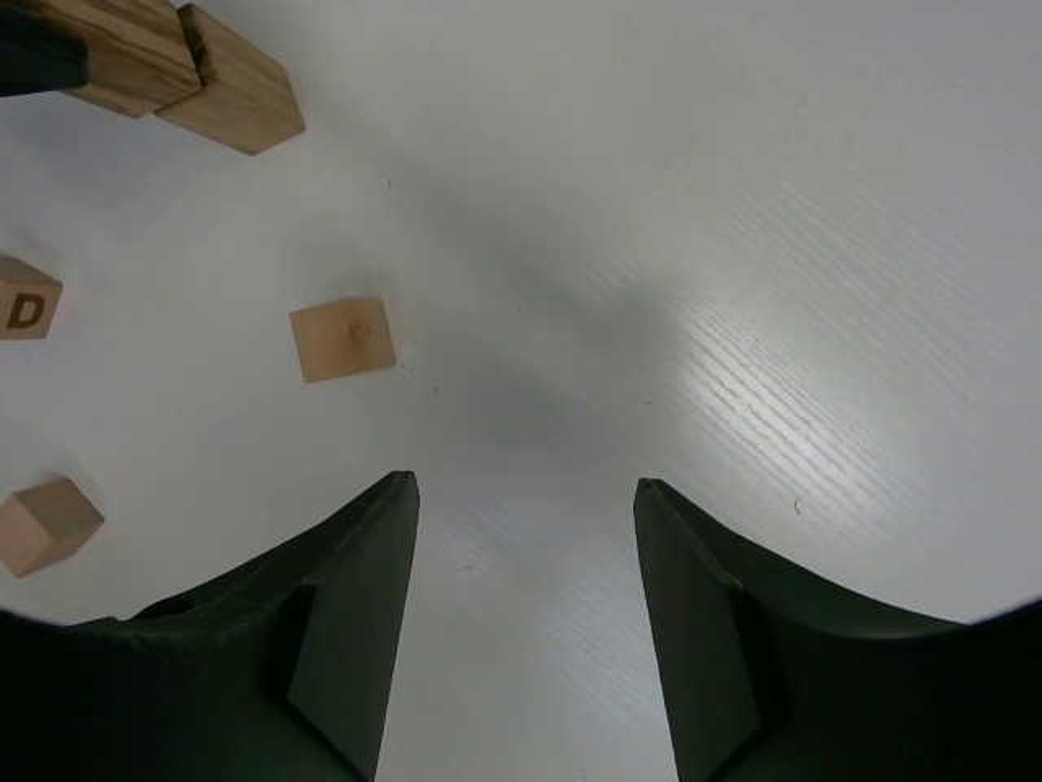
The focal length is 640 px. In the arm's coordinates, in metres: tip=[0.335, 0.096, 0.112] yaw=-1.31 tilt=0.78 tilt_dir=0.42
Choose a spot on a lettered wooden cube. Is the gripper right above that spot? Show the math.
Lettered wooden cube: pixel (30, 294)
Where the gripper would land: (570, 423)
Offset right in the picture ≈ -0.246 m
Offset up in the picture ≈ 0.058 m
Picture right, in the arm's axes = (cos(yaw), sin(yaw)) = (cos(-1.31), sin(-1.31)) = (0.258, -0.966)
Picture up, in the arm's axes = (-sin(yaw), cos(yaw)) = (0.966, 0.258)
Move = offset right × picture right + offset up × picture up = -0.246 × (0.258, -0.966) + 0.058 × (0.966, 0.258) = (-0.007, 0.253) m
Goal = tip + move = (0.335, 0.096) + (-0.007, 0.253) = (0.328, 0.349) m
Distance to move = √((-0.007)² + 0.253²) = 0.253 m
Lined up (within 0.02 m)? 0.253 ≥ 0.02, so no
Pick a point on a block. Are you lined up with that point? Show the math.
Block: pixel (49, 522)
Where the gripper would land: (570, 423)
Offset right in the picture ≈ -0.239 m
Offset up in the picture ≈ -0.046 m
Picture right, in the arm's axes = (cos(yaw), sin(yaw)) = (cos(-1.31), sin(-1.31)) = (0.258, -0.966)
Picture up, in the arm's axes = (-sin(yaw), cos(yaw)) = (0.966, 0.258)
Move = offset right × picture right + offset up × picture up = -0.239 × (0.258, -0.966) + (-0.046) × (0.966, 0.258) = (-0.106, 0.219) m
Goal = tip + move = (0.335, 0.096) + (-0.106, 0.219) = (0.229, 0.315) m
Distance to move = √((-0.106)² + 0.219²) = 0.243 m
Lined up (within 0.02 m)? 0.243 ≥ 0.02, so no
